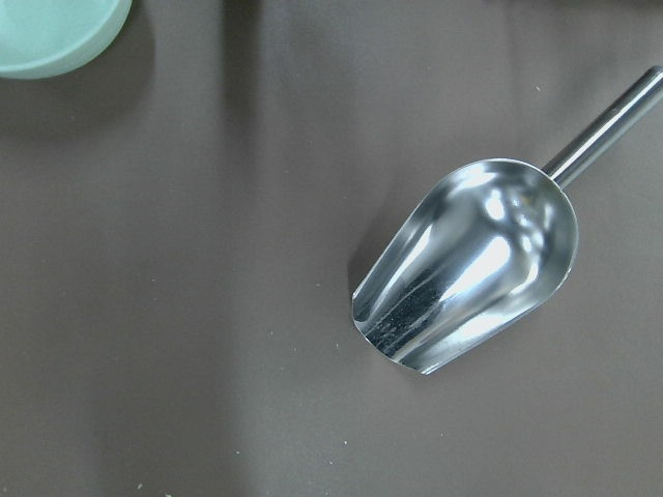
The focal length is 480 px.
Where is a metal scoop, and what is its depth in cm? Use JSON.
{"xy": [465, 269], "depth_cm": 30.5}
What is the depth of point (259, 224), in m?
0.315
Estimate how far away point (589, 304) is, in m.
0.335
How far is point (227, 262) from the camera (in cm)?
31.3
